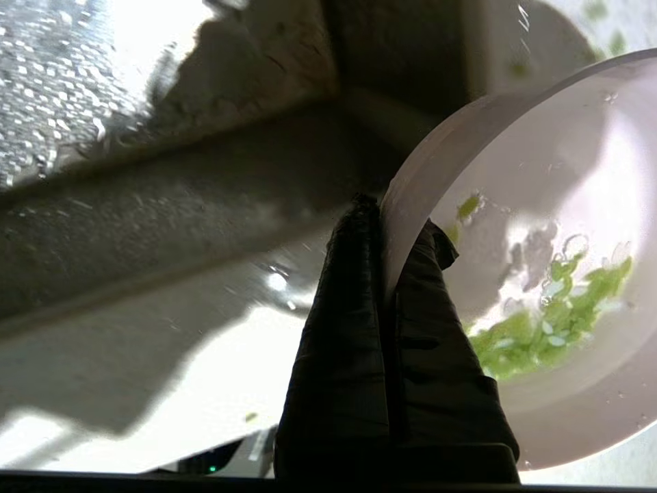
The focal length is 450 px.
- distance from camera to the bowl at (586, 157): 6.1 in
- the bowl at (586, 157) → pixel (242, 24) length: 10.4 in
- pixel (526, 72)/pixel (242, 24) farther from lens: Pixel (242, 24)
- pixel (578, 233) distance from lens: 6.5 in
